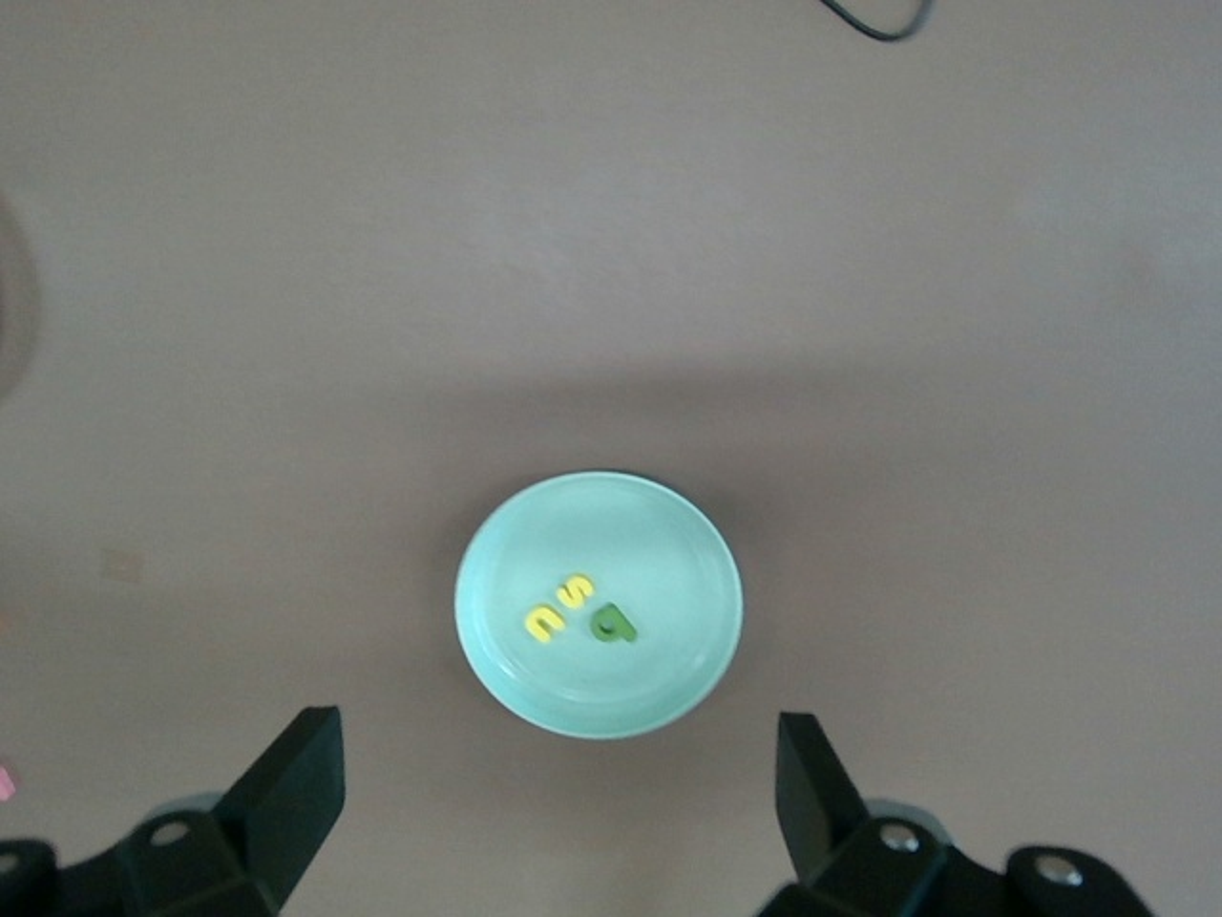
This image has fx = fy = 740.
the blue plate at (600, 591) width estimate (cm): 19.7
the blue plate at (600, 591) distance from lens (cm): 53.3
